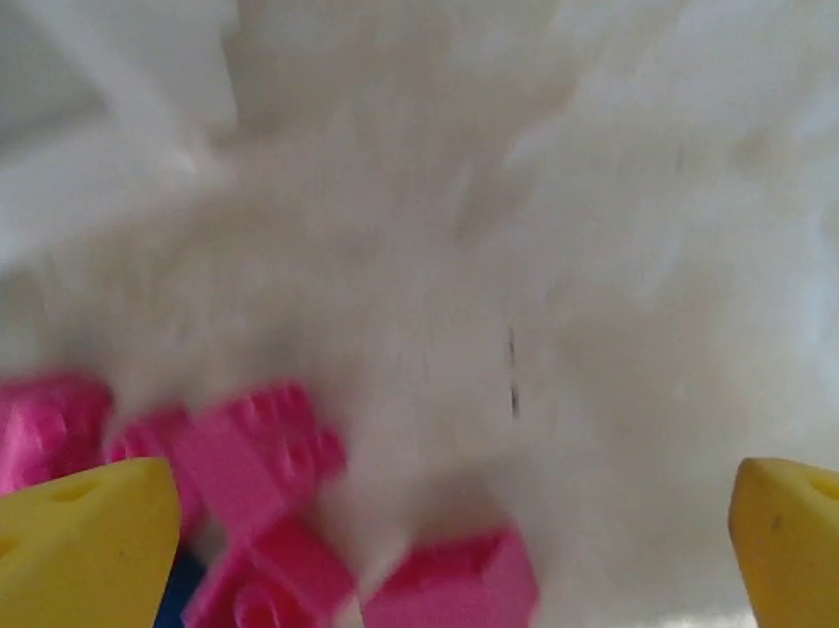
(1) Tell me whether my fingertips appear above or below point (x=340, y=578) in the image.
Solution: Above.
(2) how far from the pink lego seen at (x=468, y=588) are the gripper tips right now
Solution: About 2.5 in.
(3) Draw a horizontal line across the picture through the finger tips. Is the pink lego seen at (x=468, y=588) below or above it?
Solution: Below.
